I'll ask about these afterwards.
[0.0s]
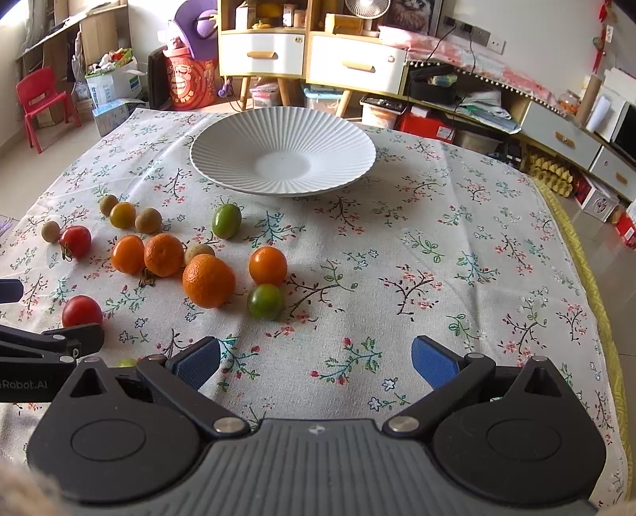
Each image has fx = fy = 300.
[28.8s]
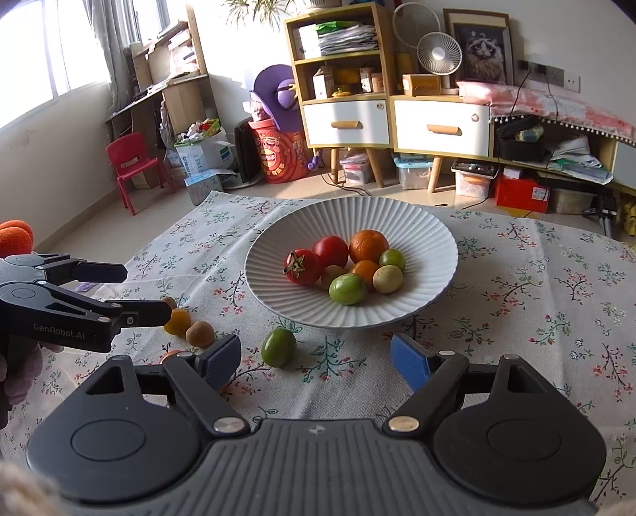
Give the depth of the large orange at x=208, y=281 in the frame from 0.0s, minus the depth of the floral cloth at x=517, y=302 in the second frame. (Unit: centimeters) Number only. -3.5
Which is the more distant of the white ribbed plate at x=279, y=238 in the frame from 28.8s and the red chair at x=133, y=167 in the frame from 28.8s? red chair
